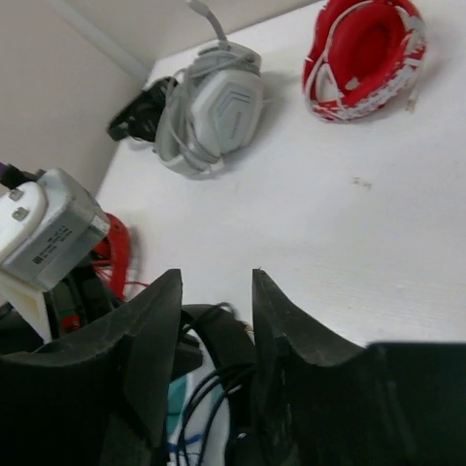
How far across, left or right, is the earcup near 369,34 from the jaws, in centimeters? Tell me briefly.
14.9cm to the right or so.

How much further along its pointing direction must the tool tip go to reach the level of the earcup near 369,34, in centimeters? Tell me briefly.
33.0cm or so.

